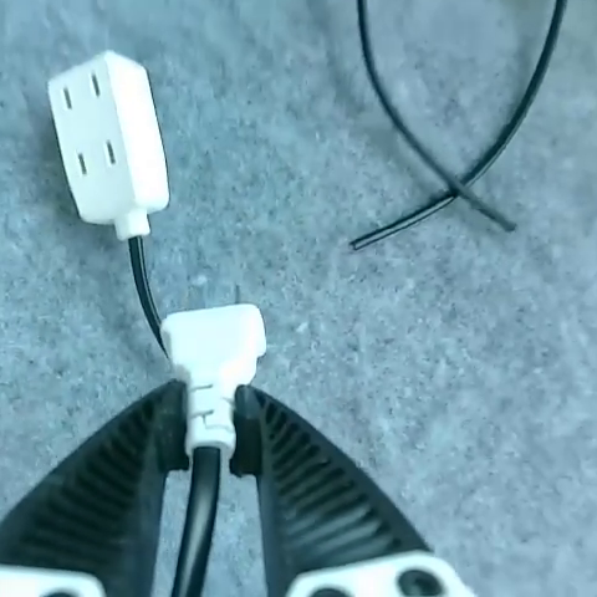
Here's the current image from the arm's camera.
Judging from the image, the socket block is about 59 millimeters long.
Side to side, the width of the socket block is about 34 millimeters.
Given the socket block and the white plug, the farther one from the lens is the socket block.
